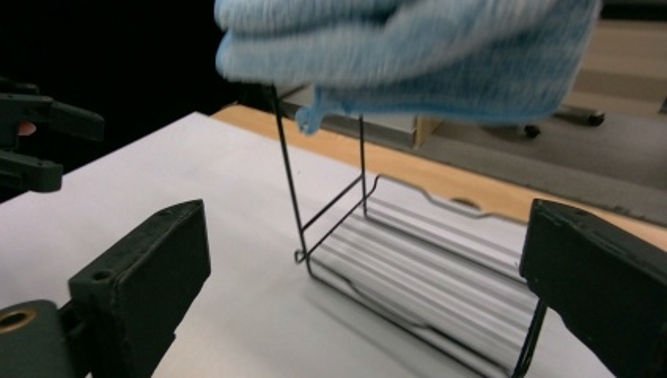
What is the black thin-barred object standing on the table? It is a wire rack.
What distance is point (639, 33) from the camera at? No need to be exact. About 1.01 metres from the camera.
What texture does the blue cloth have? Soft and fuzzy, like terry cloth.
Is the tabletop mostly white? Yes, the tabletop is mostly white.
Tell me the distance between the camera and the rack @ (417, 252). No need to be exact. About 0.37 metres.
